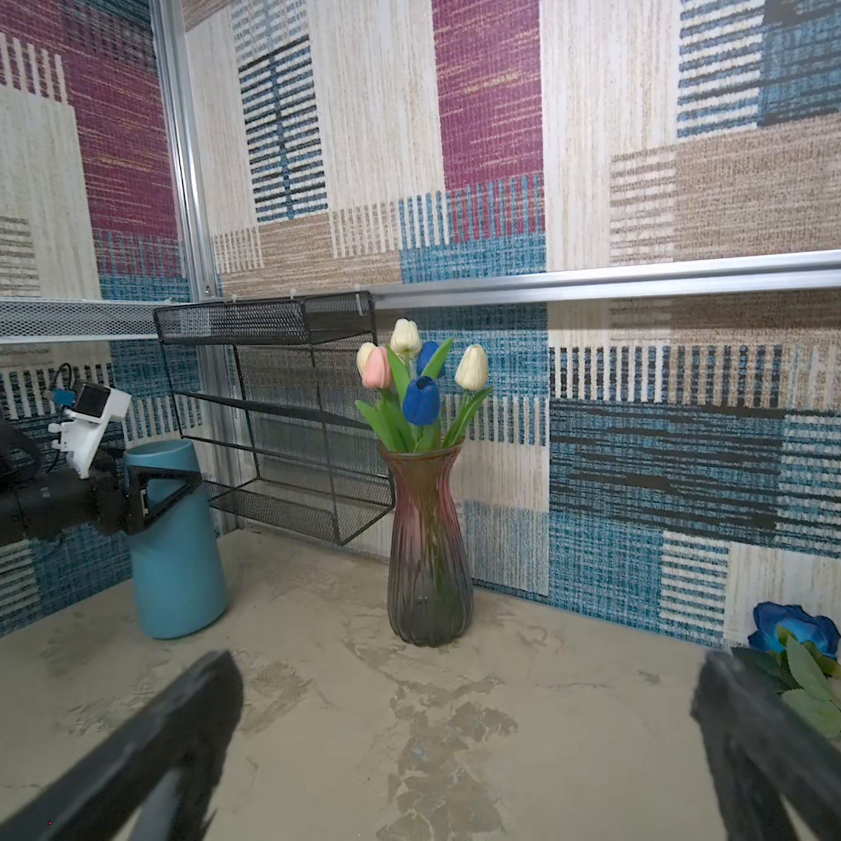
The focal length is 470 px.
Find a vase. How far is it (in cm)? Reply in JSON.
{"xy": [429, 600], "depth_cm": 54.0}
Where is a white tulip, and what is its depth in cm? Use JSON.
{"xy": [471, 375], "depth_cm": 49.1}
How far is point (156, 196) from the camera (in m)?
0.796
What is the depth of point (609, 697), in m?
0.460
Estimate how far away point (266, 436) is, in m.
0.856
